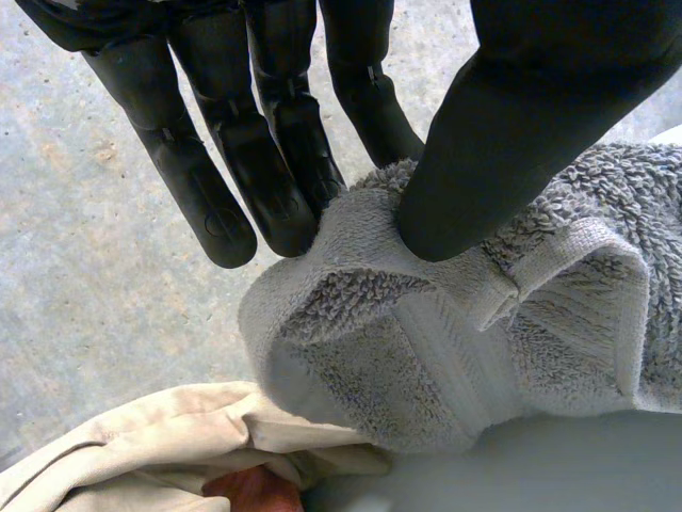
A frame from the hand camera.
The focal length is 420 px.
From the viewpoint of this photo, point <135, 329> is 56.3cm away.
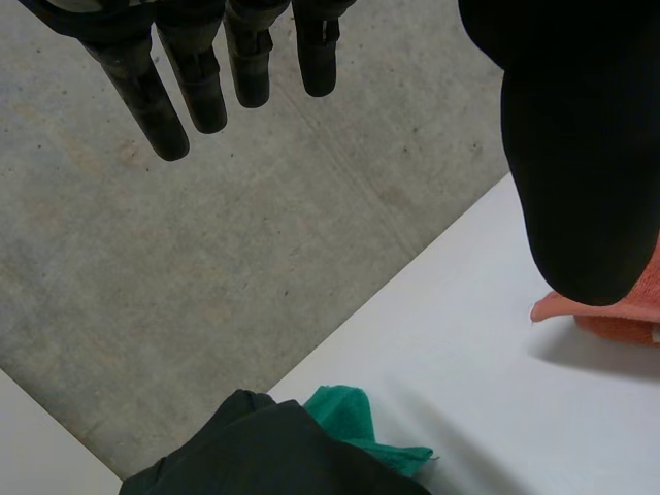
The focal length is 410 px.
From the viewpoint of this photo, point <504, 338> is 35.4cm away.
